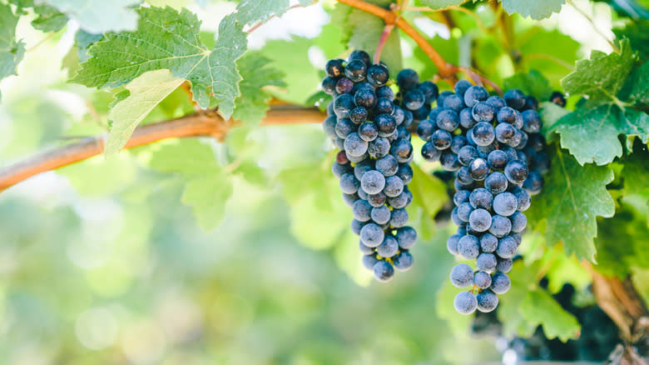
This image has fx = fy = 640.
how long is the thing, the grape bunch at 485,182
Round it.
0.15 meters
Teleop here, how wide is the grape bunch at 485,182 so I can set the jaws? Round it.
0.08 meters
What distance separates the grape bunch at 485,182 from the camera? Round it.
0.42 meters
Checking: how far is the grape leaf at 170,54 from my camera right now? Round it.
0.44 meters
